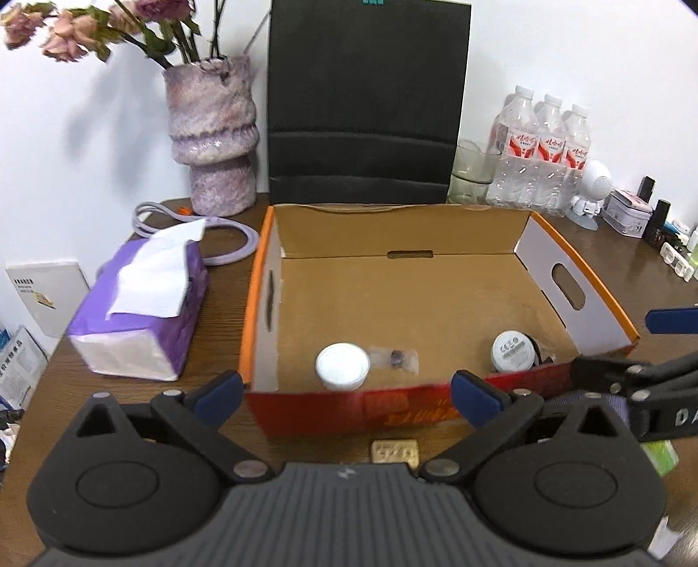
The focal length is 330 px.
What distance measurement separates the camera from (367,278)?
36.0 cm

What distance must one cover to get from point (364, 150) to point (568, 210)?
1.427 feet

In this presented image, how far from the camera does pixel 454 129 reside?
380 millimetres

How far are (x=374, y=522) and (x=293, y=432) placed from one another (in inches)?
7.17

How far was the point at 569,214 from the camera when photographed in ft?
1.763

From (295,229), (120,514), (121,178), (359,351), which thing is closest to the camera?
(120,514)

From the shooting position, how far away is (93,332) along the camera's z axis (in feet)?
0.665

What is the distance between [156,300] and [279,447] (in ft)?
0.477

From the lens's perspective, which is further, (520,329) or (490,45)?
(490,45)

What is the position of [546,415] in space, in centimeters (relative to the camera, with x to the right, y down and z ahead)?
(5.8, 3.9, 7.8)

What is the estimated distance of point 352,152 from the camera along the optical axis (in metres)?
0.411

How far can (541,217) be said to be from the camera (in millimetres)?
352

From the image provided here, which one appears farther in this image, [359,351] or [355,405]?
[359,351]

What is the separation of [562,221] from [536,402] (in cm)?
58.7

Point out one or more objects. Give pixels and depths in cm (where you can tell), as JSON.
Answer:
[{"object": "purple tissue pack", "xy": [139, 305], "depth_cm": 21.6}, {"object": "small clear packet", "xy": [396, 359]}, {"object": "open cardboard box", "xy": [437, 279], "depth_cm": 36.4}, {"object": "white cap", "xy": [343, 365], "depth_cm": 25.0}]

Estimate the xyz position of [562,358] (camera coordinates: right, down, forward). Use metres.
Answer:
(0.217, 0.074, 0.276)

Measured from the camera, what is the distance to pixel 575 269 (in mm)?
297

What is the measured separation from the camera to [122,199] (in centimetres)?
53.7
